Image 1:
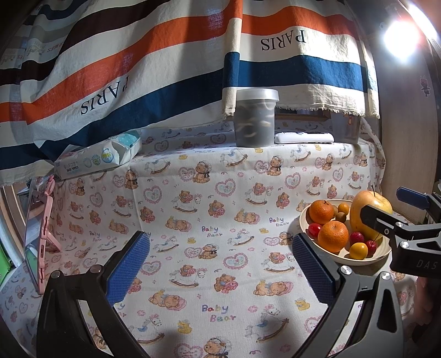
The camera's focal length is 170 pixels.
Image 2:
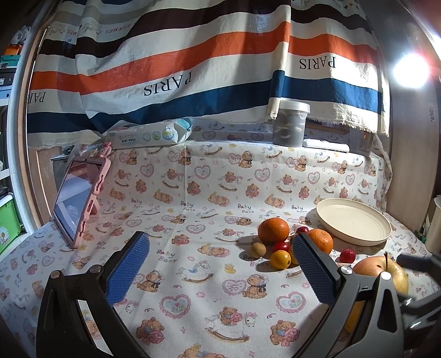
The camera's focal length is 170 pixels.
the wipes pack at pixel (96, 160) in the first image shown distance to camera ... 10in
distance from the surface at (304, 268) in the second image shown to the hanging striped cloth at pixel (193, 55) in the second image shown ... 18in
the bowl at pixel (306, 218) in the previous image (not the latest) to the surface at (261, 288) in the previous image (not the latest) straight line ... 7in
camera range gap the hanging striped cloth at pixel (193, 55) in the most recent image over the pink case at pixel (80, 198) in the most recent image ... 3in
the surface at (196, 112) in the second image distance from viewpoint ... 15in
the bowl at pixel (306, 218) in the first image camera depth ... 11in
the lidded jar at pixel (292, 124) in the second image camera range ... 14in
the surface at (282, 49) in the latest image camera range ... 10in
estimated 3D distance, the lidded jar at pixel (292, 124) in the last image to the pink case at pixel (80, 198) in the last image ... 19in
